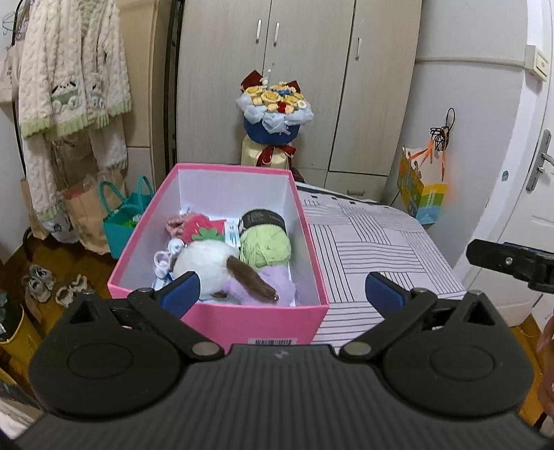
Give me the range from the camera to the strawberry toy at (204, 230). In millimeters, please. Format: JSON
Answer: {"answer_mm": 344}
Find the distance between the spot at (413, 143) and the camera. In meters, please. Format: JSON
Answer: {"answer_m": 1.06}
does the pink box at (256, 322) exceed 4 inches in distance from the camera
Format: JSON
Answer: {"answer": true}
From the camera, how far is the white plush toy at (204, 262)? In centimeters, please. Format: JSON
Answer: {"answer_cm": 27}
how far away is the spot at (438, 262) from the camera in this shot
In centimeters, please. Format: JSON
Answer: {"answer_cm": 47}
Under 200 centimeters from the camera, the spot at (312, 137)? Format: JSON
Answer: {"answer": true}
